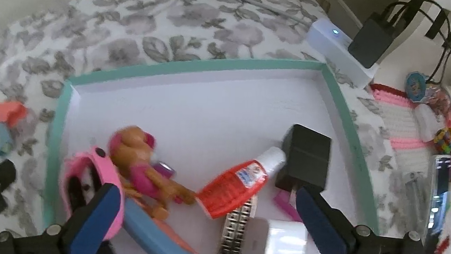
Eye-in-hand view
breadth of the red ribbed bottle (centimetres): 2.7
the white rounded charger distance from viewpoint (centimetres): 12.4
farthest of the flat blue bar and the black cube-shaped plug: black cube-shaped plug
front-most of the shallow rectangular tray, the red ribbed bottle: red ribbed bottle
